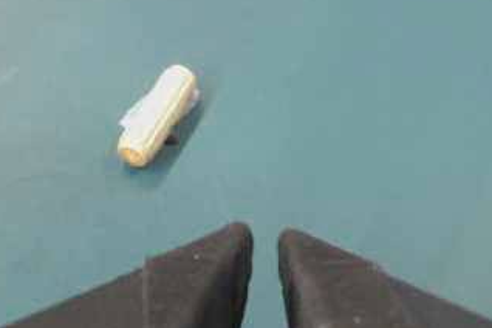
Q: I need the width of the rod near x=155, y=113. Give it in inches. Just the number.
A: 0.4
Q: how far away is the rod near x=155, y=113 from the camera in this shot
Give it in inches. Just the number.
A: 8.9
